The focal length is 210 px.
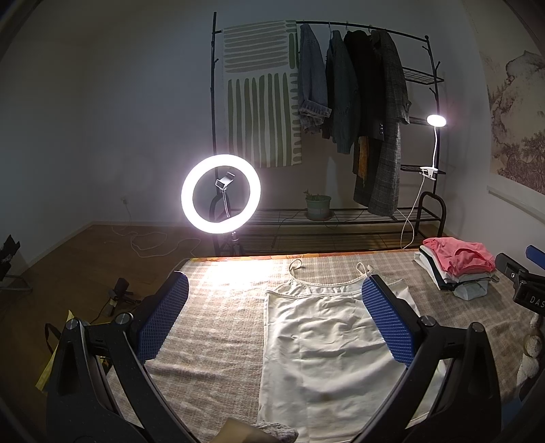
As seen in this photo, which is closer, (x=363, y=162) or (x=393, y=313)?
(x=393, y=313)

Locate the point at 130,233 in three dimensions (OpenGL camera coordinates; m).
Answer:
(-1.490, -0.177, -1.820)

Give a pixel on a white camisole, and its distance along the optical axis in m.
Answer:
(327, 344), 0.349 m

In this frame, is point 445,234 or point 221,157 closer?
point 221,157

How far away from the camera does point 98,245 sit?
1.557 m

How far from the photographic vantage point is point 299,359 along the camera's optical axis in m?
0.327

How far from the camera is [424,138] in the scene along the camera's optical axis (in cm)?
131.7

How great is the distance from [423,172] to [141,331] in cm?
132.4

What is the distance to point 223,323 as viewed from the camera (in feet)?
1.413

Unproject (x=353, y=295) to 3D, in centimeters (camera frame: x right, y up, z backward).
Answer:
(20.4, -20.3, -48.7)

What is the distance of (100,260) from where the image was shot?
1304 mm

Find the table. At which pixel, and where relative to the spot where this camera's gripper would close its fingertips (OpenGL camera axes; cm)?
(211,327), offset (-14.3, -22.1, -29.0)

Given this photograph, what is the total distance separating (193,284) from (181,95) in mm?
1638

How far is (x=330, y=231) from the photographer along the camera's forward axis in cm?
156.8

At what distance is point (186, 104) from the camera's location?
1.512m

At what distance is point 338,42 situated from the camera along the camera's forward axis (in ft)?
2.451

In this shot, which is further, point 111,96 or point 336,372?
point 111,96

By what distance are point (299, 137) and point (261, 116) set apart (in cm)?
24.3

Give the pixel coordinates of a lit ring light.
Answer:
(220, 193)

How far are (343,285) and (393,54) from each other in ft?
3.636
